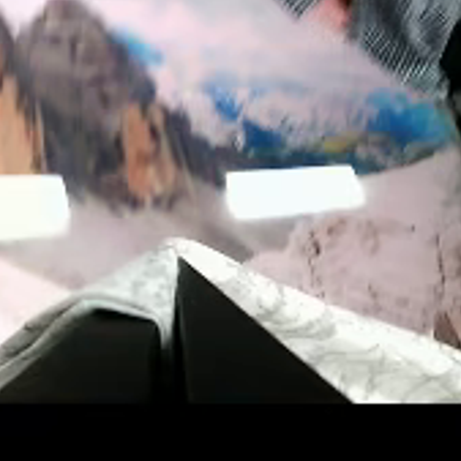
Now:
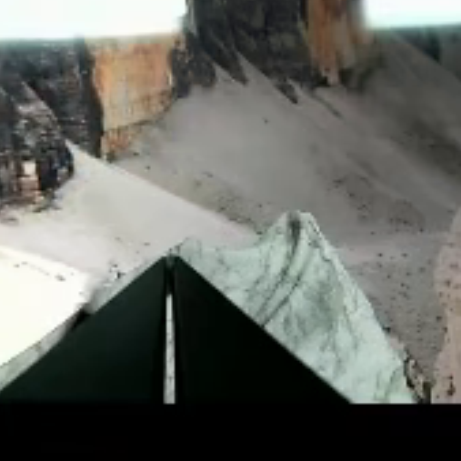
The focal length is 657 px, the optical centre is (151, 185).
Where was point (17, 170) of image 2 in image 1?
out of view
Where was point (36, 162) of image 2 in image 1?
out of view
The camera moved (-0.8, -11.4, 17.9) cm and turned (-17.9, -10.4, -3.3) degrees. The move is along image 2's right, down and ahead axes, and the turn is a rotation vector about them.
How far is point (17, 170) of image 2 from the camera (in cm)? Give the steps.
Same point in image 1: out of view, so can't triangulate
Depth by eye ≈ 39.7 cm
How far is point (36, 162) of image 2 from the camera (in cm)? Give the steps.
Same point in image 1: out of view, so can't triangulate
Depth by eye ≈ 40.3 cm
